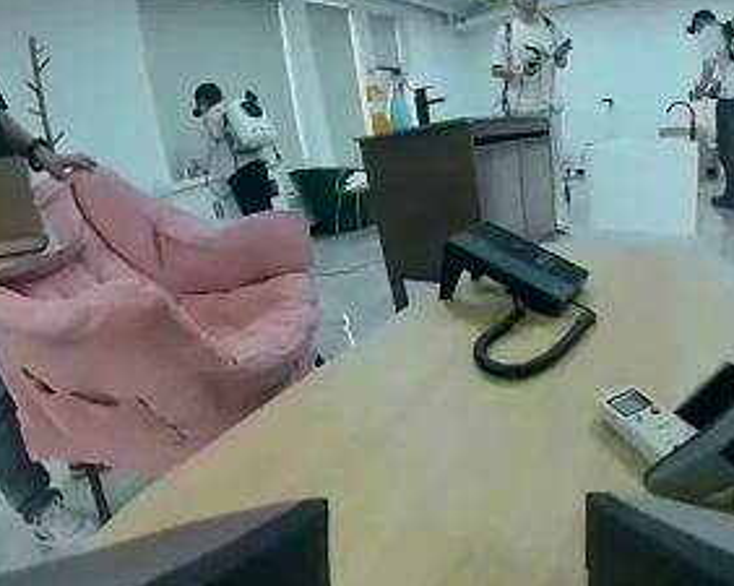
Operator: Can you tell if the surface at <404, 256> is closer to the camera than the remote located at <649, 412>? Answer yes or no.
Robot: No.
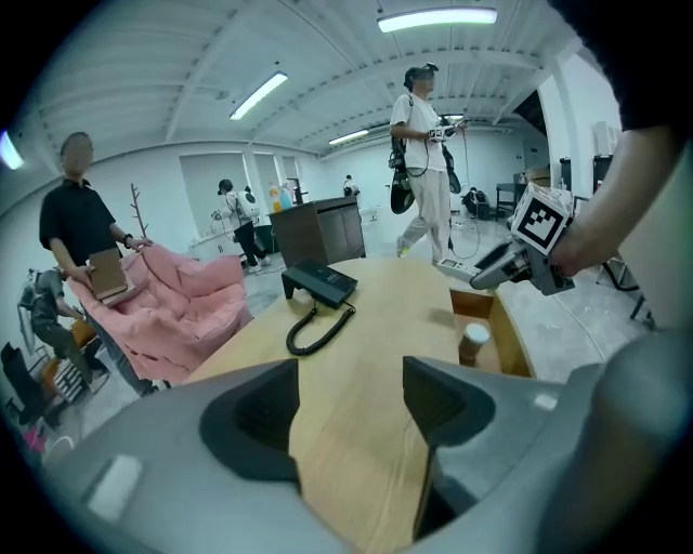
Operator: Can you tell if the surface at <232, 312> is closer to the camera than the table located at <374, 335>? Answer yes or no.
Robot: No.
